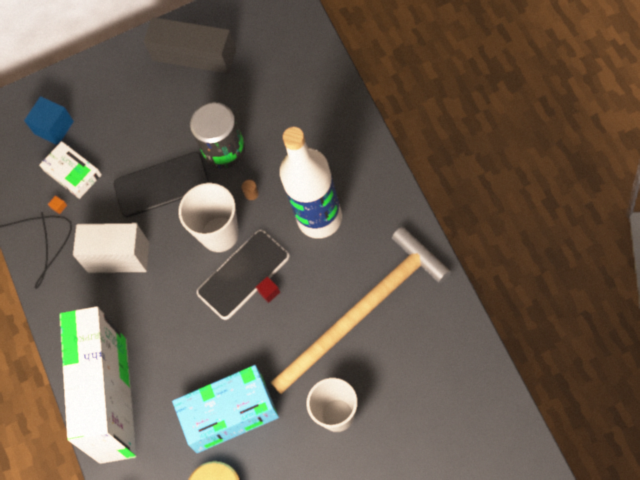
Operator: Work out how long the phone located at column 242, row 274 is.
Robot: 0.15m.
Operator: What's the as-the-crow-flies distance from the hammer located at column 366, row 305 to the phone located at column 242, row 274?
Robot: 0.22m.
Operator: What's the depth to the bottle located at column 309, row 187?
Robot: 1.92m.
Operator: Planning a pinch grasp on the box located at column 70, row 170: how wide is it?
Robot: 0.06m.
